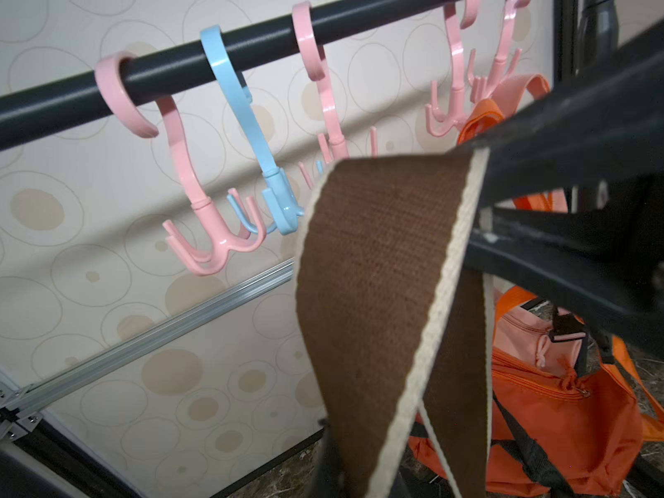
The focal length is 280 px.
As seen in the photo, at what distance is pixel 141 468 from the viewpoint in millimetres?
628

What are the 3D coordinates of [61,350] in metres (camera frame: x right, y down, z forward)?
(-0.454, 0.160, 0.511)

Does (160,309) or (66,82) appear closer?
(66,82)

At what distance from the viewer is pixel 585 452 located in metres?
0.289

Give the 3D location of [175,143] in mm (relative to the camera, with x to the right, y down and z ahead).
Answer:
(-90, -57, 170)

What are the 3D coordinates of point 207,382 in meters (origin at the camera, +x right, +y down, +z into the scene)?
(-0.257, 0.260, 0.607)

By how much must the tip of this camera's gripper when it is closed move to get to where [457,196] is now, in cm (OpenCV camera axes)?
(1.9, -6.1, -3.8)

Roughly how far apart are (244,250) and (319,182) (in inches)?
4.84

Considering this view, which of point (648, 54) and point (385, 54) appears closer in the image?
point (648, 54)

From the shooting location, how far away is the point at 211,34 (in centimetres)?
14.5

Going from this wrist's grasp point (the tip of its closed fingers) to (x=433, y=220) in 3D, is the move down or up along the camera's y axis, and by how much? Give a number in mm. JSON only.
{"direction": "up", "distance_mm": 56}

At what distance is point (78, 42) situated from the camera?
0.391 m

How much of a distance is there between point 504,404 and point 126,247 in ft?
1.980

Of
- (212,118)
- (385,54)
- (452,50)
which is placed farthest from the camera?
(385,54)

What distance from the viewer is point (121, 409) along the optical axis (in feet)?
1.882

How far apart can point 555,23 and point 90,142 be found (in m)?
0.873

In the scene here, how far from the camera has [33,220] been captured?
441 mm

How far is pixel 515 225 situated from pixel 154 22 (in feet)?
1.708

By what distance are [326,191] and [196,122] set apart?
0.464m

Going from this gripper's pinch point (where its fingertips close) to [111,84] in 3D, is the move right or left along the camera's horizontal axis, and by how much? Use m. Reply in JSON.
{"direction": "left", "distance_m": 0.108}

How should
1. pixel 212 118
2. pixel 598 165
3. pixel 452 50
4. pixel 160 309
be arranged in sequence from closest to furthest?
pixel 598 165
pixel 452 50
pixel 212 118
pixel 160 309

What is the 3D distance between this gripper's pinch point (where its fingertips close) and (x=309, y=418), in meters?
0.716

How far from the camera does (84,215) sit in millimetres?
454

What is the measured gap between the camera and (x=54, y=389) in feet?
1.649

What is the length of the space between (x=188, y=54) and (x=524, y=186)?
0.172 m

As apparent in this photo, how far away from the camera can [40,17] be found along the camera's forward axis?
0.376 meters

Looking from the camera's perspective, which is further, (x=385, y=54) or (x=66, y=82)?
(x=385, y=54)
